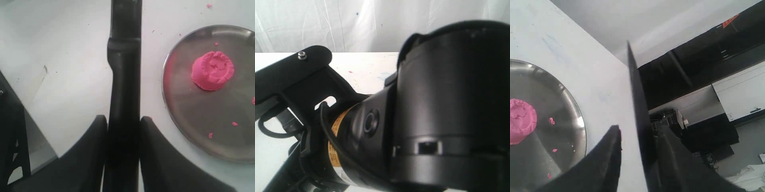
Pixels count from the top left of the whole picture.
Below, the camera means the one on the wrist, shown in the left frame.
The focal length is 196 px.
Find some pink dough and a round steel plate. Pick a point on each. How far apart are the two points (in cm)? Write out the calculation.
Pink dough: at (212, 70), depth ≈ 36.7 cm
Round steel plate: at (191, 120), depth ≈ 35.7 cm
Gap in the image plane ≈ 9.9 cm
Depth gap = 36.7 - 35.7 = 1.0 cm
Total distance = √(gap in the image plane² + depth gap²) = √(9.9² + 1.0²) = 10.0 cm
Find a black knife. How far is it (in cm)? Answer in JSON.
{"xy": [124, 79], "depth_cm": 11.1}
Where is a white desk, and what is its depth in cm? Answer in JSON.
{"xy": [71, 59], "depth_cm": 43.0}
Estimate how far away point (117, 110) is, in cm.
10.9
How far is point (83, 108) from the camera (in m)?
0.387
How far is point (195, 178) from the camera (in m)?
0.061
